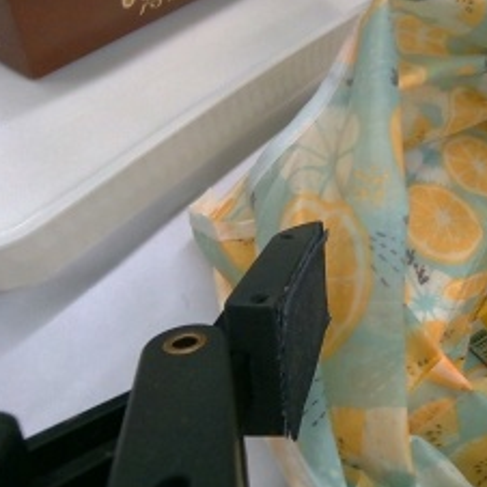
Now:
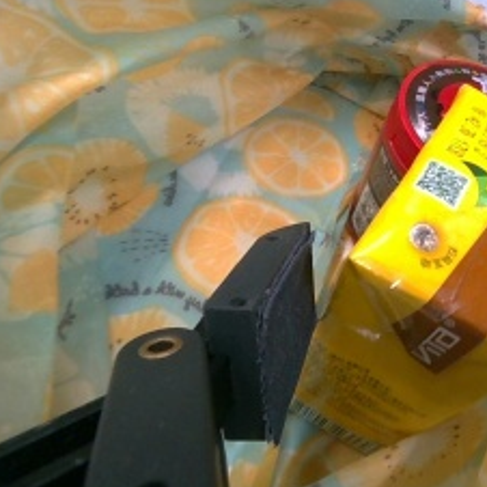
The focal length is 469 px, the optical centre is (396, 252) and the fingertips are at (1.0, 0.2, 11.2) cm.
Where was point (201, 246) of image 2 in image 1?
[413, 212]
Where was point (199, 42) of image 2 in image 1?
[464, 69]
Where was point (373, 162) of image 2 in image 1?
out of view
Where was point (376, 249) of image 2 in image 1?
out of view
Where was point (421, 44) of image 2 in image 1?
out of view
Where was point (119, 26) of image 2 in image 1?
[416, 50]
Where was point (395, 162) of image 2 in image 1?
out of view
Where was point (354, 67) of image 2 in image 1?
out of view
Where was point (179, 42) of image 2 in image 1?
[455, 67]
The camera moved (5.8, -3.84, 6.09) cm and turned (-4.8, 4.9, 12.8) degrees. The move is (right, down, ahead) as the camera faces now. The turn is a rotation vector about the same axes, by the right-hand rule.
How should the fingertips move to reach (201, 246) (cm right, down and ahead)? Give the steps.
Match in image 1: (413, 212)
Lens distortion: small
With the camera's turn undone = (413, 212) rotated by (4.8, -4.9, -12.8) degrees = (359, 174)
Disparity in x = 359 − 201 = 158 px
Pixels from centre = 359 − 396 = -37 px
Depth = (focal length × move right − pixels from centre × move ahead) / disparity = (469 × 5.8 − (-37) × 6.09) / 158 = (2720.2 − (-225.33)) / 158 = 2945.53 / 158 = 18.6 cm
Right of the camera = (x − centre x) × depth / focal length = (201 − 396) × 18.6 / 469 = -7.7 cm
Down from the camera = (y − centre y) × depth / focal length = (246 − 252) × 18.6 / 469 = -0.2 cm
From the fingertips = (right, down, depth) − fingertips = (-7.7, -0.2, 18.6) − (1.0, 0.2, 11.2) = (-8.7, -0.4, 7.4) cm
Is that point where the fingertips would close? no
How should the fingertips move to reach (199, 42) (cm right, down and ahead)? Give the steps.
Match in image 1: (464, 69)
Lens distortion: small
With the camera's turn undone = (464, 69) rotated by (4.8, -4.9, -12.8) degrees = (378, 17)
Disparity in x = 378 − 199 = 179 px
Pixels from centre = 378 − 396 = -18 px
Depth = (focal length × move right − pixels from centre × move ahead) / disparity = (469 × 5.8 − (-18) × 6.09) / 179 = (2720.2 − (-109.62)) / 179 = 2829.82 / 179 = 15.8 cm
Right of the camera = (x − centre x) × depth / focal length = (199 − 396) × 15.8 / 469 = -6.6 cm
Down from the camera = (y − centre y) × depth / focal length = (42 − 252) × 15.8 / 469 = -7.1 cm
From the fingertips = (right, down, depth) − fingertips = (-6.6, -7.1, 15.8) − (1.0, 0.2, 11.2) = (-7.6, -7.3, 4.6) cm
Is that point where the fingertips would close? no
